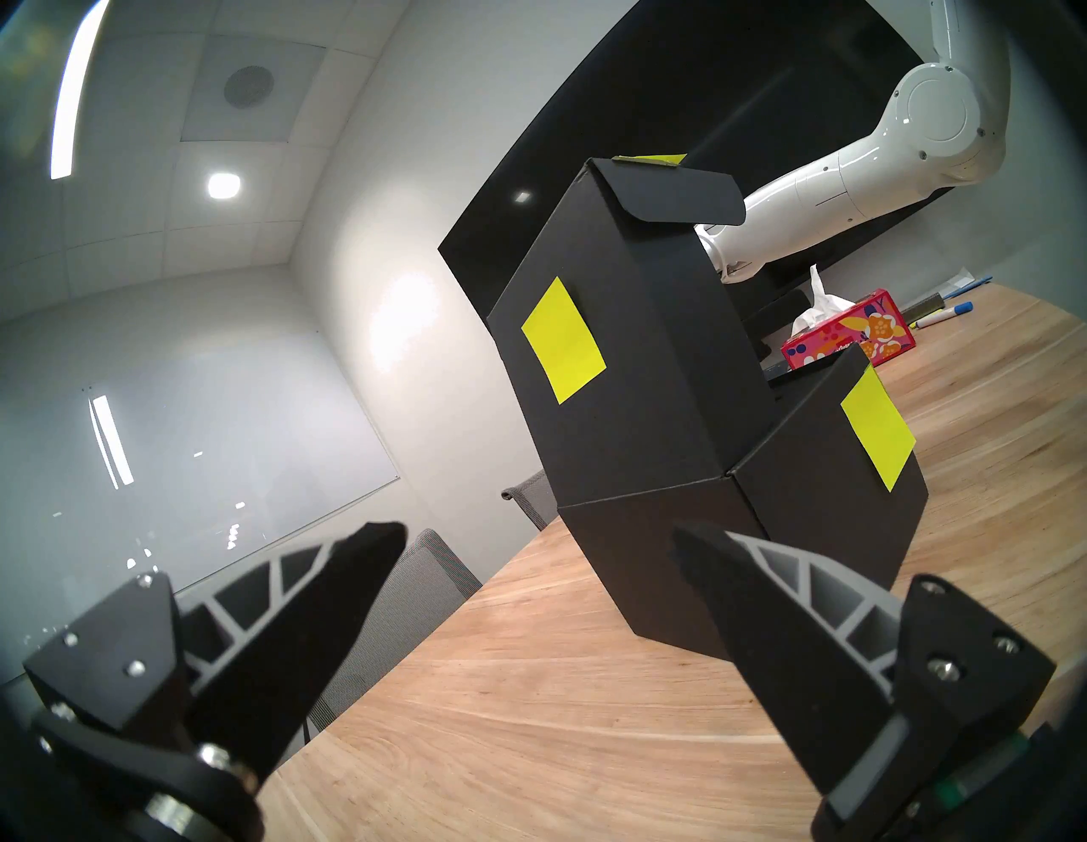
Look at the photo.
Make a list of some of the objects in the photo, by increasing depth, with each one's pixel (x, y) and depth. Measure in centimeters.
- black cardboard box: [682, 420]; 24.7 cm
- yellow sticky note: [878, 425]; 28.6 cm
- yellow sticky note: [568, 353]; 31.8 cm
- red tissue box: [875, 322]; 69.5 cm
- gray office chair: [428, 582]; 93.3 cm
- black television screen: [755, 94]; 95.7 cm
- gray office chair: [534, 496]; 128.0 cm

